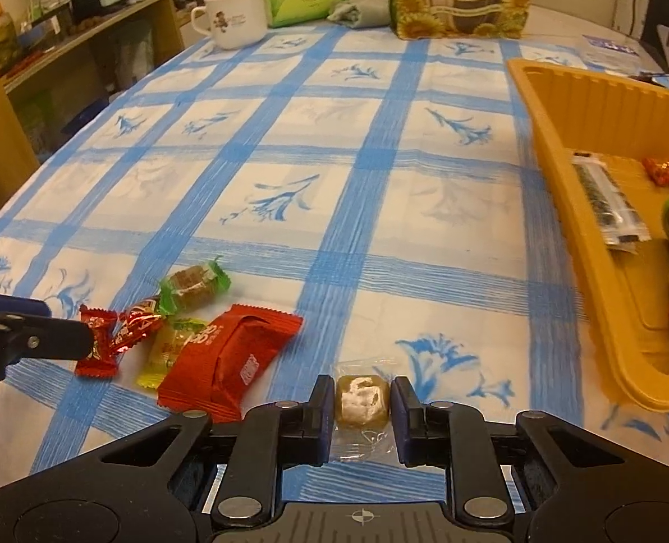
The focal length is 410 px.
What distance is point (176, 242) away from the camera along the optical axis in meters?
0.270

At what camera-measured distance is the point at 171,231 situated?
278 millimetres

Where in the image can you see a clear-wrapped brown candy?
[361,398]

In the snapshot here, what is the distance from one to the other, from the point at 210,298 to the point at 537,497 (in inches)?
7.89

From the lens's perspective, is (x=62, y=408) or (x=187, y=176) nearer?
(x=62, y=408)

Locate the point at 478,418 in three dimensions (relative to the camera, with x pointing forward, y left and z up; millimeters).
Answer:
(86, -32, -33)

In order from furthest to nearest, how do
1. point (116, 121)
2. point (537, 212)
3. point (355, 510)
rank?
1. point (116, 121)
2. point (537, 212)
3. point (355, 510)

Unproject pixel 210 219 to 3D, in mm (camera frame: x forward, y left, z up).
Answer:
(282, 86, 36)

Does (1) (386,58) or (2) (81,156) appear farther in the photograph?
(1) (386,58)

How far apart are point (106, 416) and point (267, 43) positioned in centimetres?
53.5

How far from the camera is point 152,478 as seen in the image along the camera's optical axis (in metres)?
0.061

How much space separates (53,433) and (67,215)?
0.207 metres

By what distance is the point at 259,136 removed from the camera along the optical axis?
34.9 cm

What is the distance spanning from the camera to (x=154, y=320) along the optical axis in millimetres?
196

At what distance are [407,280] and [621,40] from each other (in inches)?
27.37

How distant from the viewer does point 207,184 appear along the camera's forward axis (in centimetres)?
31.0

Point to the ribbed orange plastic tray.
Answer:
(559, 134)

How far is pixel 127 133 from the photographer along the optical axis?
404 mm

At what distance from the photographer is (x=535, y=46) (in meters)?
0.473
